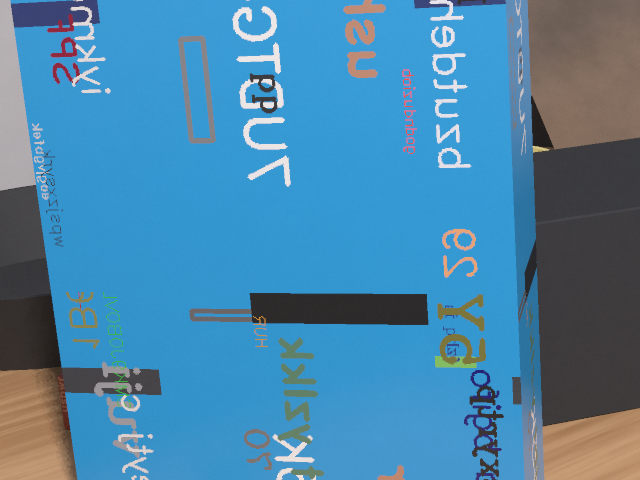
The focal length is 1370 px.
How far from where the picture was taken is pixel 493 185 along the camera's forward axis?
41.4cm

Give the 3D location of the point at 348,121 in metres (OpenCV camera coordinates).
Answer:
(0.009, -0.036, 0.419)

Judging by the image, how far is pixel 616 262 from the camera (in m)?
0.557

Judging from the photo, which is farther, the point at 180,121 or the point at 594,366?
the point at 594,366

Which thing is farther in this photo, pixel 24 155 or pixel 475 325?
pixel 24 155

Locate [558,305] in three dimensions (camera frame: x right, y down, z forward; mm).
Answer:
(97, 27, 555)

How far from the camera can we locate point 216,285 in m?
0.446

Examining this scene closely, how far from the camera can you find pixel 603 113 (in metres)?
0.911

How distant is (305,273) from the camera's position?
0.437 meters

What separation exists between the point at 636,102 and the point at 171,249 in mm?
513

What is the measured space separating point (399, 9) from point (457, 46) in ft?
0.067

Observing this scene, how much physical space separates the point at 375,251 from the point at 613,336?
0.574 ft

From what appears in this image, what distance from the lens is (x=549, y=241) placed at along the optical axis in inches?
21.50

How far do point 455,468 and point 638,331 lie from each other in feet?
0.511

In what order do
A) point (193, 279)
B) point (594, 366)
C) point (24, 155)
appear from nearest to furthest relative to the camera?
1. point (193, 279)
2. point (594, 366)
3. point (24, 155)

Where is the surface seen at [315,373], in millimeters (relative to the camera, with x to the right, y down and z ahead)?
(-1, 44, 447)

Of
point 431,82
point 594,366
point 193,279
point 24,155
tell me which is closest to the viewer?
point 431,82

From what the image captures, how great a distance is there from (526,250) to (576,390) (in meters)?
0.138

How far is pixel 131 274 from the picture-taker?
0.453 meters

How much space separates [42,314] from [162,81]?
252 mm

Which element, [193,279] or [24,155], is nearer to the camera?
[193,279]

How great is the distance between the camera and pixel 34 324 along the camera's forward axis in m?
0.656

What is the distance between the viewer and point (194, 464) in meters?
0.468
